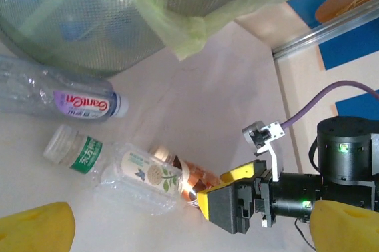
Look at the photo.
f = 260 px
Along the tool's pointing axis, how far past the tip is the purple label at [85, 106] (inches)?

~7.7in.

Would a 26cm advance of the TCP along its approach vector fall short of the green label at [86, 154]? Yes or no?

No.

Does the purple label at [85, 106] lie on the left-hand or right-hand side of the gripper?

Left.

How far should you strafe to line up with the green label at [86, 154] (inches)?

Left 4.3in.

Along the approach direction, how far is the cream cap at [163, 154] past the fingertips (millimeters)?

~240mm.

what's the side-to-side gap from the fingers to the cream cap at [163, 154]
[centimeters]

Left 3.7cm.

